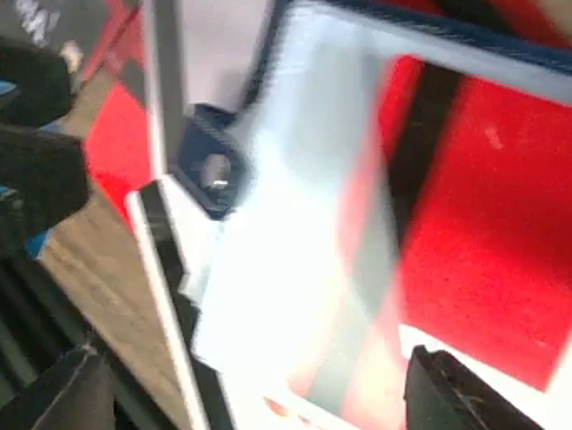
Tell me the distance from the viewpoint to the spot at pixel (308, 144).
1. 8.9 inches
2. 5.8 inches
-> 2
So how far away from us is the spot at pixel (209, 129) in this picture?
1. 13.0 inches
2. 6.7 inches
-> 2
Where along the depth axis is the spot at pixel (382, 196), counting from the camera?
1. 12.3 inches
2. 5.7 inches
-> 2
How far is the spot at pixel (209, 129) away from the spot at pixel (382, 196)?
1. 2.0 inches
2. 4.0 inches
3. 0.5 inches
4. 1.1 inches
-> 1
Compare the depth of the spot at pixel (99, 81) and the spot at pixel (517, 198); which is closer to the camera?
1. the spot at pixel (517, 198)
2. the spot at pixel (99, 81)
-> 1
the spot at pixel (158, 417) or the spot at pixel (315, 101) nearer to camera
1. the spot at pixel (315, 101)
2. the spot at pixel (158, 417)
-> 1
